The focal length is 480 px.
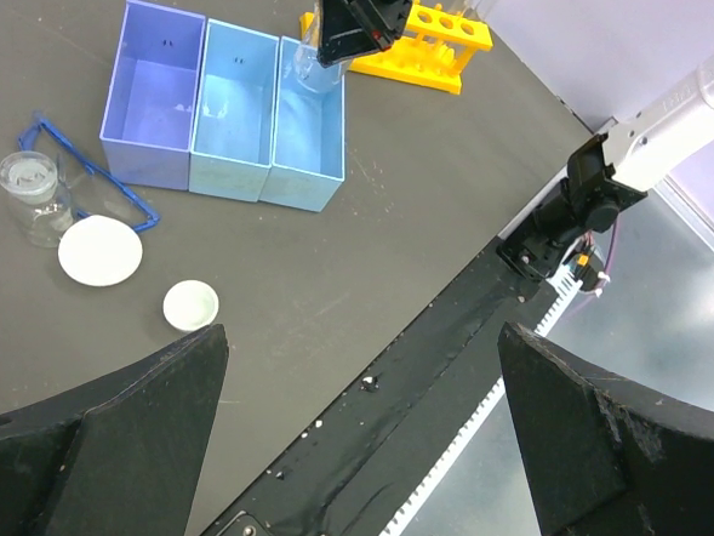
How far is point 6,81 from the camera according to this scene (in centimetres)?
46.7

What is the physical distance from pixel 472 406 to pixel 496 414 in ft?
0.11

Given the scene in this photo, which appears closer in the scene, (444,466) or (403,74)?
(444,466)

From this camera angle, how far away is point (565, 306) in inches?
23.97

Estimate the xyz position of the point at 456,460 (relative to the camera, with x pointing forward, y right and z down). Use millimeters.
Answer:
(477, 101, 196)

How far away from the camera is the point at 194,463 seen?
0.398 feet

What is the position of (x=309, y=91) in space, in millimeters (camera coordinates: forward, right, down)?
(578, -58, -214)

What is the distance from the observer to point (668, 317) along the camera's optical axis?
0.67 metres

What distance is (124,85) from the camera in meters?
0.48

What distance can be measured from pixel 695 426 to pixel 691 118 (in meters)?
0.47

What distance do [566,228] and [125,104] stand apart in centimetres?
52.6

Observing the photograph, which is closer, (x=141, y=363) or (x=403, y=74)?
(x=141, y=363)

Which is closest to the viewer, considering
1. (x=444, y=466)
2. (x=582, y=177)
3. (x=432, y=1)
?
(x=444, y=466)

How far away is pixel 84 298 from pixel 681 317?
765mm

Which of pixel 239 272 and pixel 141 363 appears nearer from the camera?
pixel 141 363

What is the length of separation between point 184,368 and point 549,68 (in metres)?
0.90

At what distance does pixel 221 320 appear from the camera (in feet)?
1.48

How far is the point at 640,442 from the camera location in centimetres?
7.2

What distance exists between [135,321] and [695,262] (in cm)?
80.4

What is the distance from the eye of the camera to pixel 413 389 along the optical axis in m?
0.49

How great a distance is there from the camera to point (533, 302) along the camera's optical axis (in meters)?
0.59

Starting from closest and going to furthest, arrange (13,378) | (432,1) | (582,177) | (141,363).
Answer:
(141,363) → (13,378) → (582,177) → (432,1)

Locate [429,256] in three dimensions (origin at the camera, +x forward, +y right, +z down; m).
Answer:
(0.567, 0.087, -0.014)
